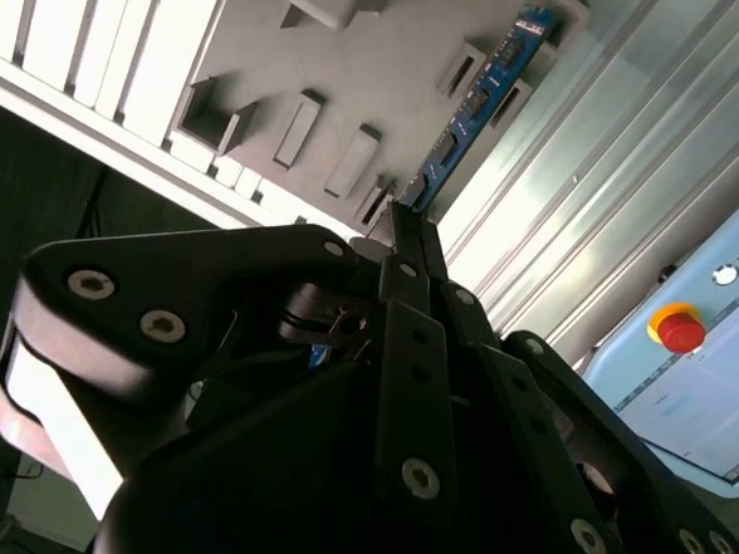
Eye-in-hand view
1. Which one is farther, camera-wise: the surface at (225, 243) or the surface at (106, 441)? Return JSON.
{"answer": "surface at (225, 243)"}
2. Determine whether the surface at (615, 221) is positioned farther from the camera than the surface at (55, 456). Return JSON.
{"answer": true}
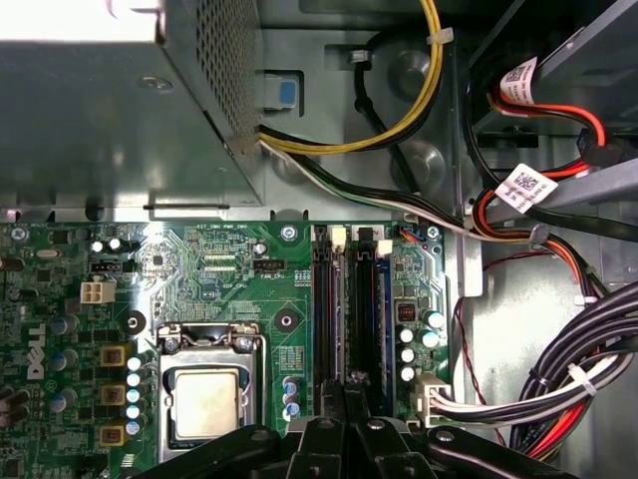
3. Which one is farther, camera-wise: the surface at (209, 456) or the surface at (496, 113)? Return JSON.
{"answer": "surface at (496, 113)"}
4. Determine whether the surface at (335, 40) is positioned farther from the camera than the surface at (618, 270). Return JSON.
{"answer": true}
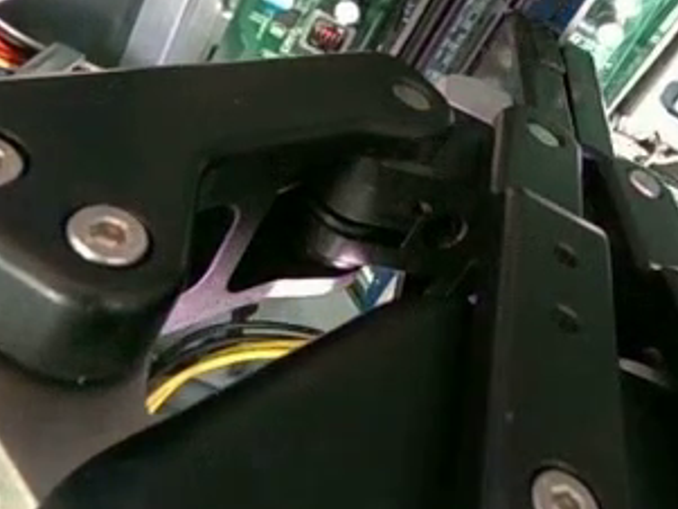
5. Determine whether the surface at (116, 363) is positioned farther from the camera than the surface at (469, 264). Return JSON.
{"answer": false}
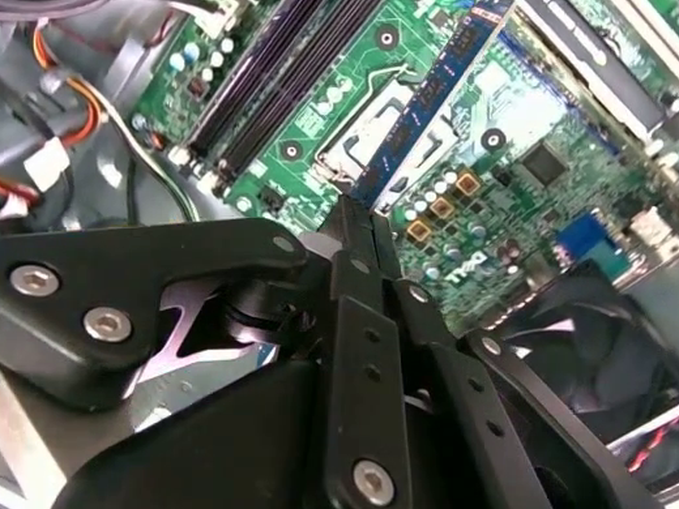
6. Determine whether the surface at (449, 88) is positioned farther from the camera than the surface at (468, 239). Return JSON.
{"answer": false}
